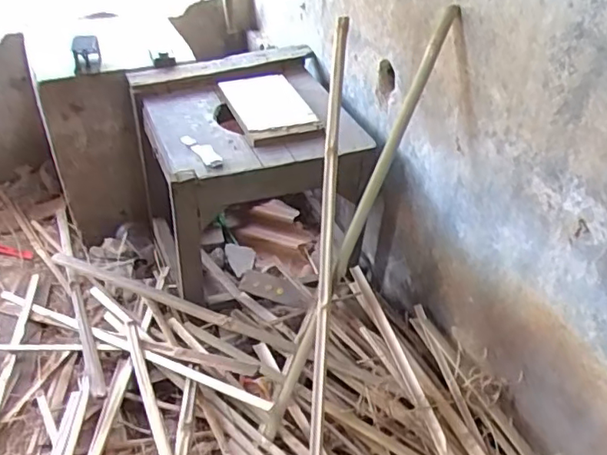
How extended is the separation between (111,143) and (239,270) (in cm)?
43.3

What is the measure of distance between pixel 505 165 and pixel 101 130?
847 mm

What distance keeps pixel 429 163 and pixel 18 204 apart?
1.07m

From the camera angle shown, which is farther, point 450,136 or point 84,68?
point 84,68

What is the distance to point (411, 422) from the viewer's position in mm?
1046

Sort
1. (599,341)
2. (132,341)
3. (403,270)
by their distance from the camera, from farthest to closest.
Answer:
(403,270) > (132,341) > (599,341)

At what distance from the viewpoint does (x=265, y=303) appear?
129.5 centimetres

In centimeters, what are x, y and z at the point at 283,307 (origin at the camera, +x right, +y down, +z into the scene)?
(-4.5, 17.6, 126.8)

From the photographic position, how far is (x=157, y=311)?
4.008ft

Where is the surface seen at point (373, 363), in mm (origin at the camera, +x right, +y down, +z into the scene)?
(137, 265, 1130)

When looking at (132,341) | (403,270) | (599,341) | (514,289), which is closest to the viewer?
(599,341)

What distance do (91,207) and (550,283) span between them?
1025mm

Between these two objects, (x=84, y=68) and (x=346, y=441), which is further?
(x=84, y=68)

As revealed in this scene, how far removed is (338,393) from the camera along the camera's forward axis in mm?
1090

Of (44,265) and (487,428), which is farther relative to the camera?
(44,265)

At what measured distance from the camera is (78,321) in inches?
47.63

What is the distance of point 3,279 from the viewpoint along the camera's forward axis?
1339mm

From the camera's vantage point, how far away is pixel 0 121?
1.45 m

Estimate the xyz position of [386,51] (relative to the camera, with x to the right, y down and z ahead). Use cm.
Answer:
(15.6, -33.0, 108.2)

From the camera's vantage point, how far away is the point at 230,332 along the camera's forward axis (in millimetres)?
1187

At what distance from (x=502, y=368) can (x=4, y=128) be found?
1.29 meters

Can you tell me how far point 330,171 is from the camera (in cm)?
99.2

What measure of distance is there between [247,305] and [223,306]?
0.195 ft
